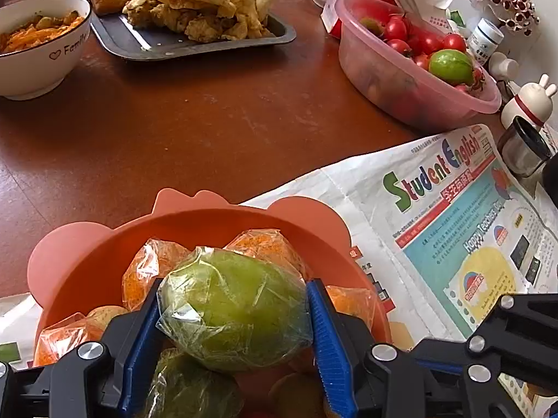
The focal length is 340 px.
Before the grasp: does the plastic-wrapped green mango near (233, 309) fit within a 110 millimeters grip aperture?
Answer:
yes
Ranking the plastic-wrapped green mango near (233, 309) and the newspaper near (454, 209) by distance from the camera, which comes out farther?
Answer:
newspaper
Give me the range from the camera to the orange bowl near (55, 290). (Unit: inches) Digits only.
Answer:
4.8
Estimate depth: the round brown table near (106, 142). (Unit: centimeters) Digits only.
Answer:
21.2
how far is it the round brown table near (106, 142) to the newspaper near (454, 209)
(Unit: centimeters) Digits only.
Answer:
28.1
